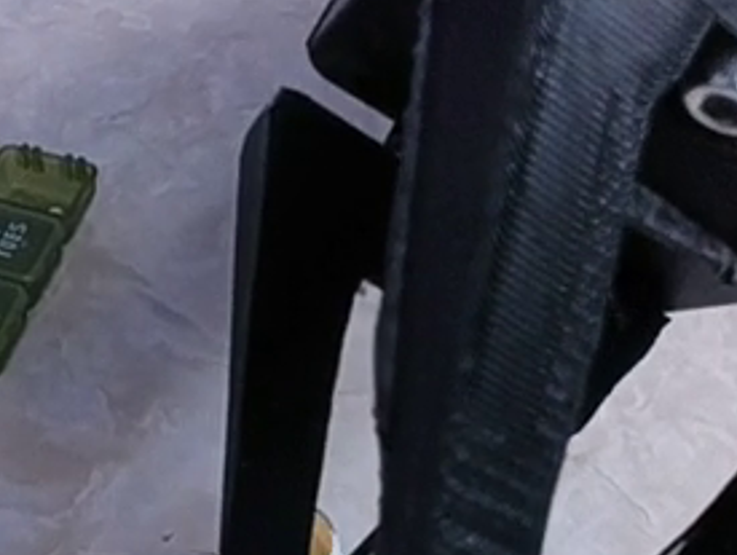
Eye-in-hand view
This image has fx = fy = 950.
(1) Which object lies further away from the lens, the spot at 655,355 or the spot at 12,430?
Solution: The spot at 655,355
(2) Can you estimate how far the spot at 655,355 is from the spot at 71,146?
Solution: 24.0 centimeters
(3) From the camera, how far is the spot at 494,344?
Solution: 6.2 centimeters
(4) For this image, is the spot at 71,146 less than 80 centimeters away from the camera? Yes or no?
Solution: Yes
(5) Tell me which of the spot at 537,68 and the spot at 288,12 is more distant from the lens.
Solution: The spot at 288,12
